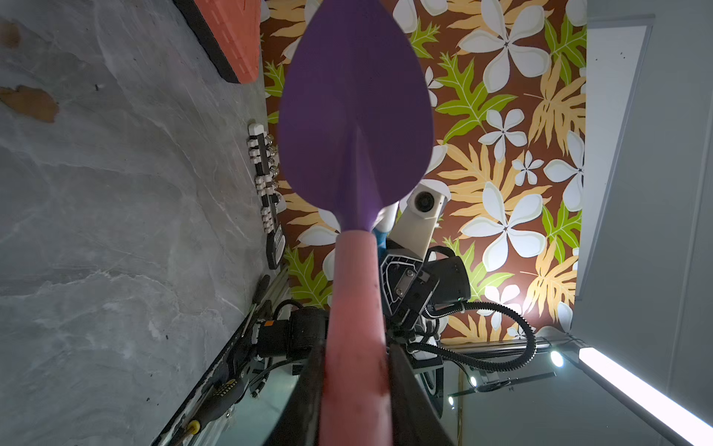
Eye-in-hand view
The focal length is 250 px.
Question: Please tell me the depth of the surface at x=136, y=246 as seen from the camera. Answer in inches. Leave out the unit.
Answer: 9.2

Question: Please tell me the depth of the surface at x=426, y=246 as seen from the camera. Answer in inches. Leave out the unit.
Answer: 11.1

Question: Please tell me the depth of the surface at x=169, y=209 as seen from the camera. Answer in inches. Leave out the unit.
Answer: 11.0

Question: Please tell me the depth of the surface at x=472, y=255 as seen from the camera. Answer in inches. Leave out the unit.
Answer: 31.2

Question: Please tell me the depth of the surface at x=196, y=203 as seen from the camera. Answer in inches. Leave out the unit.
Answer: 13.0

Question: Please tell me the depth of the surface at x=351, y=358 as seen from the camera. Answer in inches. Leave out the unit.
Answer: 3.0

